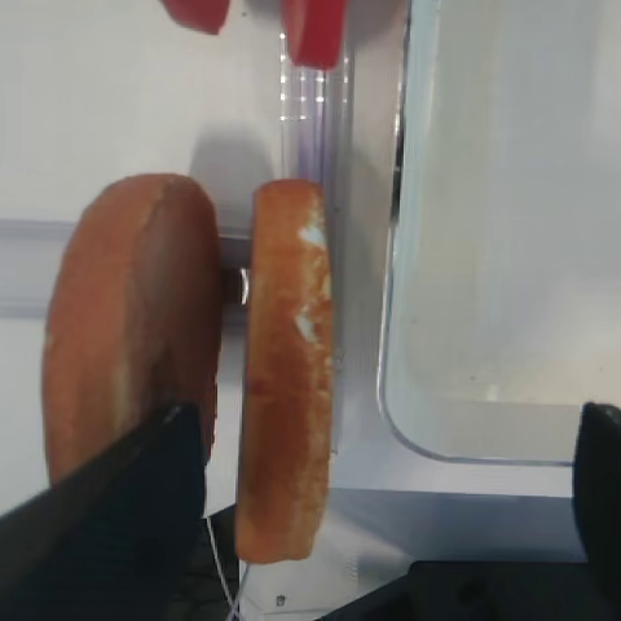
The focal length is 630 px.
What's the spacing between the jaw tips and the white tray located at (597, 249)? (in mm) Roughly 127 mm
